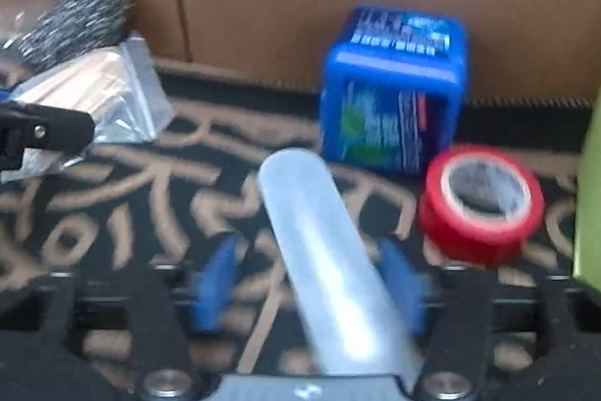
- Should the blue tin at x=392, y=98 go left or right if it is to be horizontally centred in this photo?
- left
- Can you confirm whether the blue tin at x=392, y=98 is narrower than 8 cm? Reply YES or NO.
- YES
